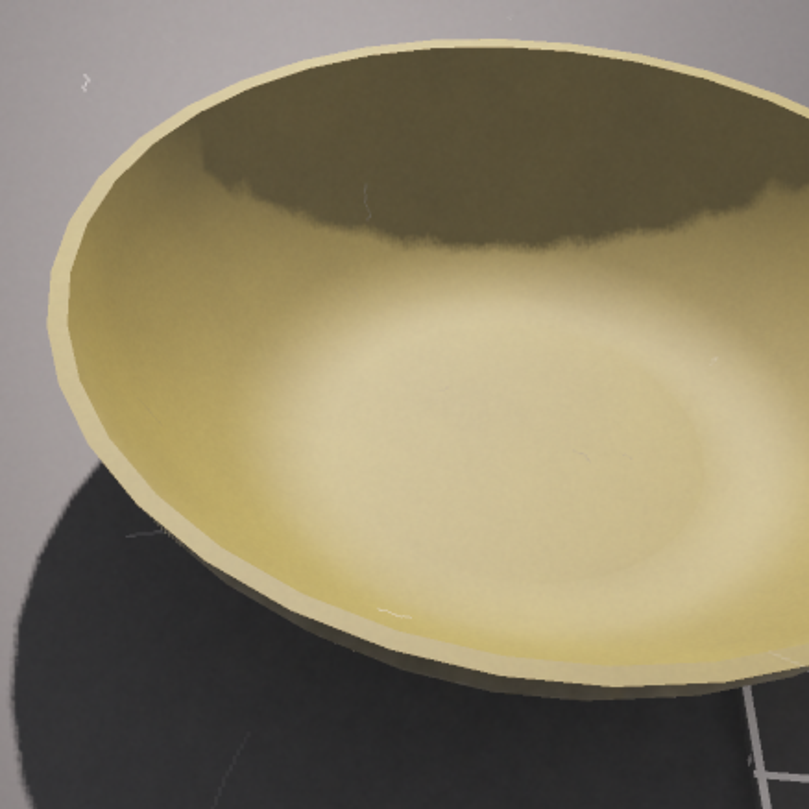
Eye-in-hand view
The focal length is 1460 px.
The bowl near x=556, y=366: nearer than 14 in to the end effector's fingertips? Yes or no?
Yes
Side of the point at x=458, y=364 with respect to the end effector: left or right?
right
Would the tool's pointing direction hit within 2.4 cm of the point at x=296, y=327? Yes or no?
Yes
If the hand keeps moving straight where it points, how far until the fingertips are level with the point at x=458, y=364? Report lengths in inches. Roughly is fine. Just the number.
5
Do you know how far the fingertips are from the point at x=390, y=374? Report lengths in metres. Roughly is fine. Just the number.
0.13
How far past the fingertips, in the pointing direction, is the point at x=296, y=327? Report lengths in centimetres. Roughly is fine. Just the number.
14
